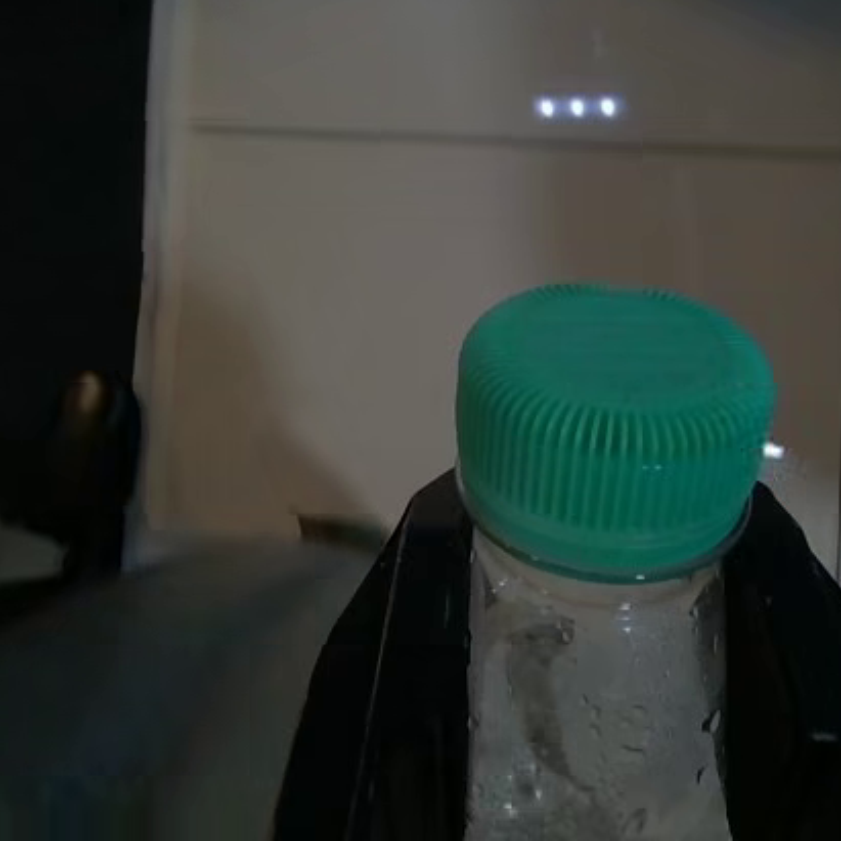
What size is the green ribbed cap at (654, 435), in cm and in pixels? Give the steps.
Actual span ≈ 2.7 cm
Edge pixels: (456, 419), (762, 445)
Apparent span = √((762 − 456)² + (445 − 419)²) = 307 px
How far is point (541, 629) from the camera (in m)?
0.075
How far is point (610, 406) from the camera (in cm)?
6.6
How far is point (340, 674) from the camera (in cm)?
7.0
